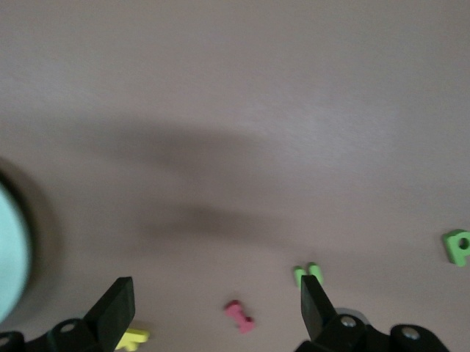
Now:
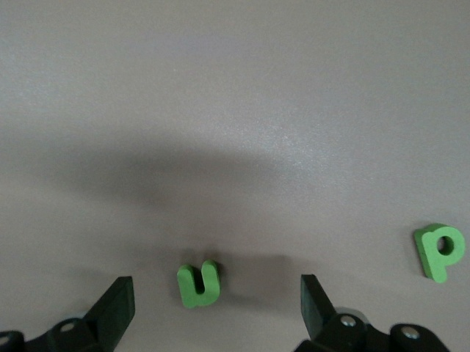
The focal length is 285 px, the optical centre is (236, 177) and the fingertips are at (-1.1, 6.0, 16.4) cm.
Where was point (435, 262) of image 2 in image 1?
[457, 253]
